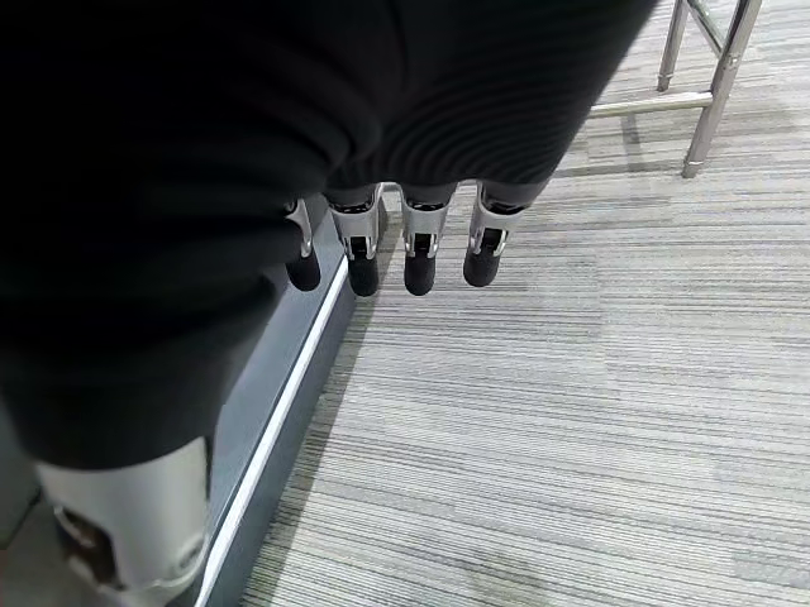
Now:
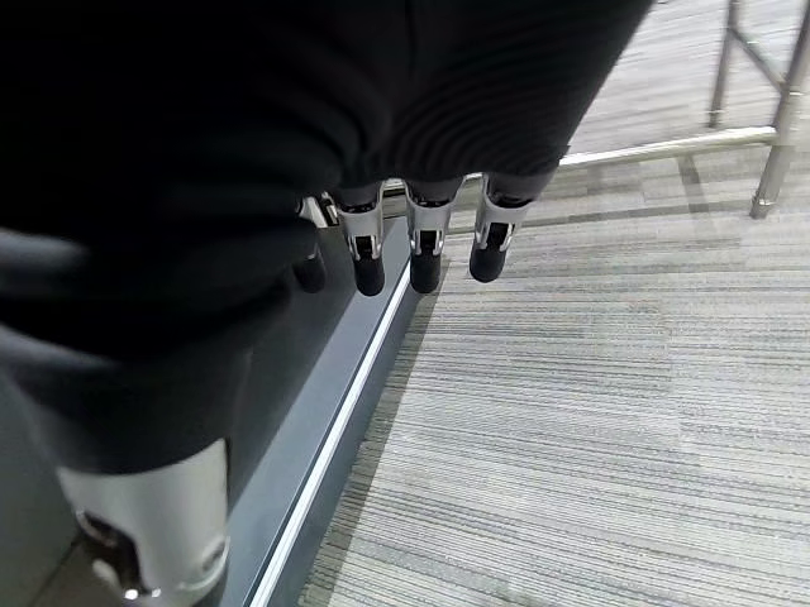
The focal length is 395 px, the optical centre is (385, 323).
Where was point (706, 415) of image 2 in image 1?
[629, 356]
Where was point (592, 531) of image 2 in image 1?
[528, 459]
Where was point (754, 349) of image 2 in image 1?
[674, 298]
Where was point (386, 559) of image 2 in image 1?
[346, 495]
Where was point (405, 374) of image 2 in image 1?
[362, 330]
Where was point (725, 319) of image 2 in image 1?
[651, 271]
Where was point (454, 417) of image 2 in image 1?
[409, 367]
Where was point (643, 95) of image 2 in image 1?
hidden
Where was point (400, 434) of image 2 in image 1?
[357, 385]
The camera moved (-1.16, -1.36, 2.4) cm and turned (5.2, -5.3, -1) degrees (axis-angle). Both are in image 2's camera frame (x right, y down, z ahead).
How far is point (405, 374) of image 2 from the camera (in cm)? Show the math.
In image 1: (362, 330)
Lens distortion: small
Corrected for the turn = (362, 330) rotated by (-5.2, 5.3, 1) degrees = (398, 366)
Shift in y = 366 − 374 = -8 px, too small to triangulate
Estimated depth ≈ 71.8 cm
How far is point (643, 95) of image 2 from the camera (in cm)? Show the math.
In image 1: hidden, so can't triangulate
Estimated depth ≈ 101.6 cm
